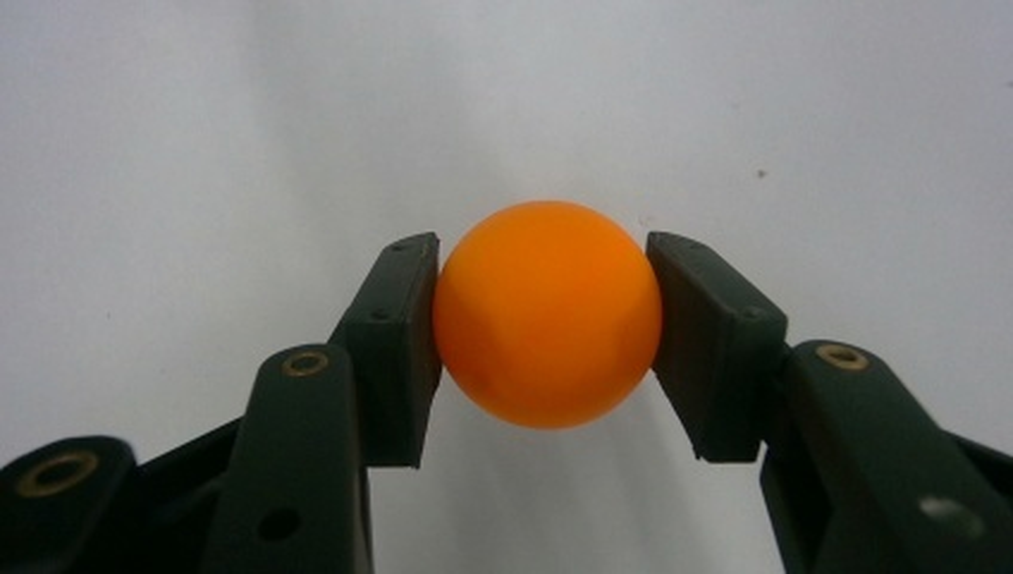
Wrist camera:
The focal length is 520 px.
So how far away from us is the orange ball at pixel (545, 302) in this picture?
around 88 millimetres
What's the orange ball at pixel (545, 302)'s width?
around 41 millimetres
